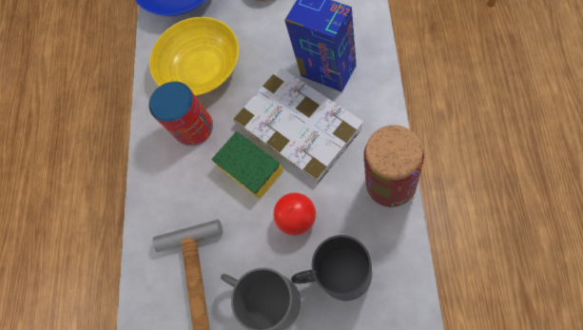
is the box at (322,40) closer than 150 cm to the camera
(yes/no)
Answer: Yes.
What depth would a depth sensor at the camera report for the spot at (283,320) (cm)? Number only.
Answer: 65.1
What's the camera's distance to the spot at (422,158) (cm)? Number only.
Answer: 64.3
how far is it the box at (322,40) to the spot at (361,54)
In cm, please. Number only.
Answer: 17.4
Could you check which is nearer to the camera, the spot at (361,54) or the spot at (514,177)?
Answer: spot at (361,54)
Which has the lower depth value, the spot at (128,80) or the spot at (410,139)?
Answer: spot at (410,139)
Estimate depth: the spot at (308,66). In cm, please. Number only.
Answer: 82.0
